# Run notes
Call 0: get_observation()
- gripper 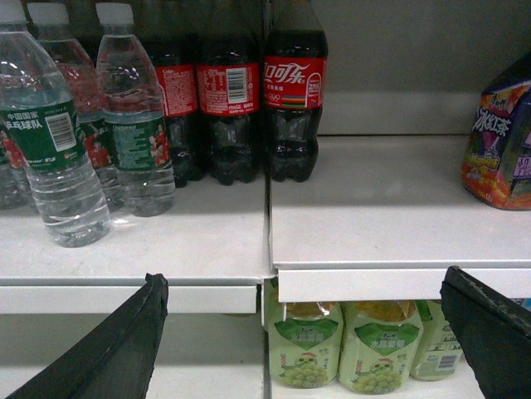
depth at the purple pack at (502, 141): 0.371 meters
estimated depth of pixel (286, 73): 0.388 meters
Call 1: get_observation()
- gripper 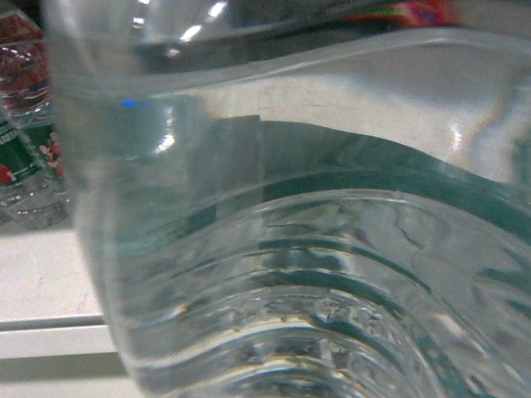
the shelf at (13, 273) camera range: 0.372 meters
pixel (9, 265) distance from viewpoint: 0.381 meters
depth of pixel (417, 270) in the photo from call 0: 0.315 meters
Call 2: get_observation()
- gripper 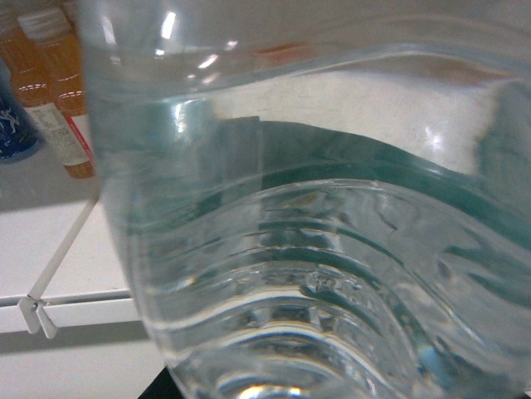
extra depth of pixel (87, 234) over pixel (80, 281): 0.050 meters
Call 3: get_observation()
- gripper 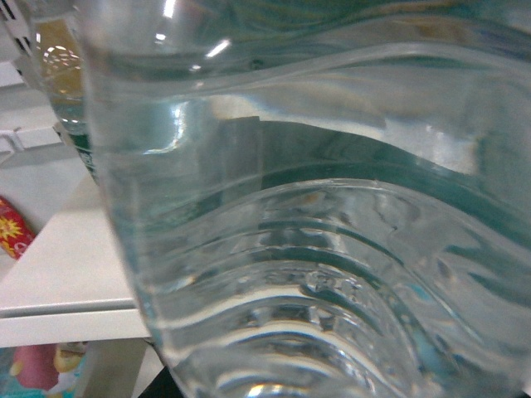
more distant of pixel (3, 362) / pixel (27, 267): pixel (3, 362)
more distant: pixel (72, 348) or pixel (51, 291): pixel (72, 348)
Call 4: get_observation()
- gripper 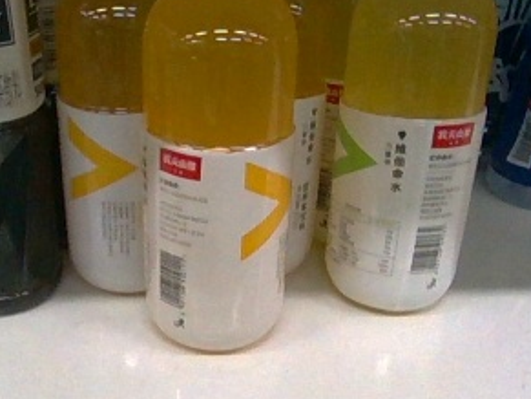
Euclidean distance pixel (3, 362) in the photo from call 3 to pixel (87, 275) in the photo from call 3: 0.332 meters
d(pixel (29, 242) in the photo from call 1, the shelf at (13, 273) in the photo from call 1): 0.039 meters
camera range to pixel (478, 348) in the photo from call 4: 0.353 meters
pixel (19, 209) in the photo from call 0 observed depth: 0.416 meters
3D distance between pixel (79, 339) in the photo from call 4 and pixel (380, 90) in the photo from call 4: 0.178 meters
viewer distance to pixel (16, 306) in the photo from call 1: 0.339 meters
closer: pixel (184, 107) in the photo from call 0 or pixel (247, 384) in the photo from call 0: pixel (184, 107) in the photo from call 0
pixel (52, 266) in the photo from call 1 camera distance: 0.371 meters
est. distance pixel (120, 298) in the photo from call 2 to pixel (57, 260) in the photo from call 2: 0.097 meters
